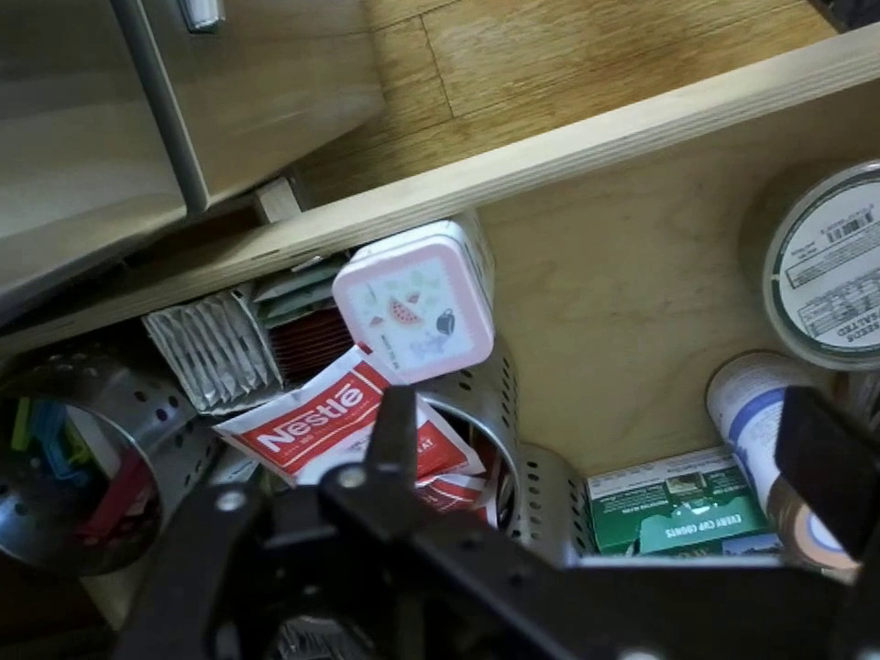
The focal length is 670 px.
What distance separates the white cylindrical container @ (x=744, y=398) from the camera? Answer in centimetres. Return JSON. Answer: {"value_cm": 41.7}
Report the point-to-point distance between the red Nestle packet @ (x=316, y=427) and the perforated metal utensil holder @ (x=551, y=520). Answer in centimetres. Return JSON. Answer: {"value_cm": 17.4}
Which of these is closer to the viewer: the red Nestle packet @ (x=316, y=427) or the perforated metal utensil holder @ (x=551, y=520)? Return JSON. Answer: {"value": "red Nestle packet"}
